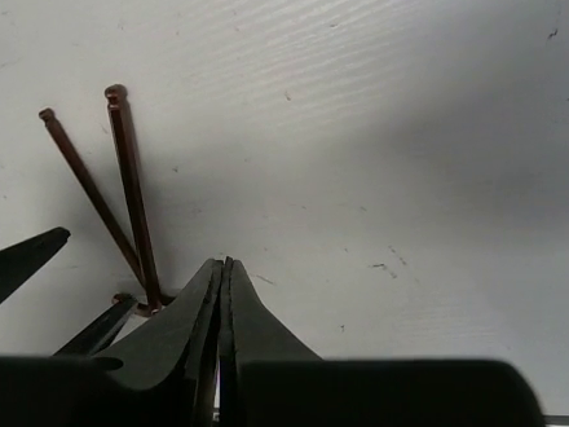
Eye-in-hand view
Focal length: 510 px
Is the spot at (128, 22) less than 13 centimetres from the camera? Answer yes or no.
No
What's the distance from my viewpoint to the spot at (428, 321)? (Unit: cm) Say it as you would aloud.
Twenty-nine centimetres
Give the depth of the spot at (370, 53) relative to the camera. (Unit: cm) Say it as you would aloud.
Twenty centimetres
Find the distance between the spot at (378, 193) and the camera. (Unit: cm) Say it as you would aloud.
Twenty-four centimetres
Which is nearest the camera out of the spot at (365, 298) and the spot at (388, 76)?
The spot at (388, 76)
